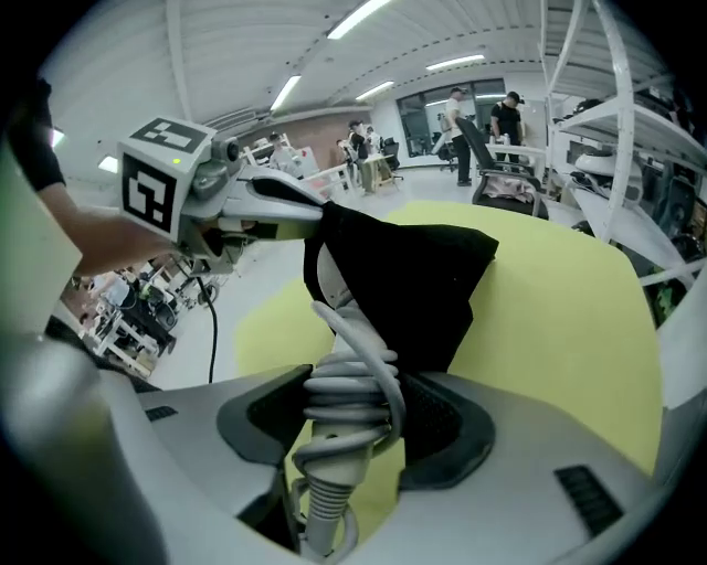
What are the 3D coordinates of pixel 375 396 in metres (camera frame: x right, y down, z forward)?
(0.010, 0.057, 0.076)

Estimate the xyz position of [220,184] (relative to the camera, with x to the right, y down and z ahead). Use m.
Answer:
(-0.111, -0.083, 0.103)

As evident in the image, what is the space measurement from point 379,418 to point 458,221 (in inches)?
16.10

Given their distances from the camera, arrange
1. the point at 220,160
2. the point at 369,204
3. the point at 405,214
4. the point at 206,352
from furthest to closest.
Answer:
the point at 369,204
the point at 206,352
the point at 405,214
the point at 220,160

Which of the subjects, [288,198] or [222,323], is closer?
[288,198]

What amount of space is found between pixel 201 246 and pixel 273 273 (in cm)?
204.1

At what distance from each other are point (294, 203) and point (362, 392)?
155 mm

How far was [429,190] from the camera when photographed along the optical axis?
2647 mm

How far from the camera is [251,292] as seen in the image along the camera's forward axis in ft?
5.762

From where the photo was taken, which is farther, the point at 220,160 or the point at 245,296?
the point at 245,296

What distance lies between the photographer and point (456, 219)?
344 mm

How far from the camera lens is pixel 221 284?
2.185 metres

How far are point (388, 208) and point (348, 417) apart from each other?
272.9 cm

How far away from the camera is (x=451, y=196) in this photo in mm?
2214

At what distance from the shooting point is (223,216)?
10.4 centimetres

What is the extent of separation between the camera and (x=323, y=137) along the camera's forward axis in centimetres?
371.1

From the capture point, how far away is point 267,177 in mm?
138

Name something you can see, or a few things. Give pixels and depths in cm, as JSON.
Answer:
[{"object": "hair dryer", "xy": [345, 403], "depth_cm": 7.5}]
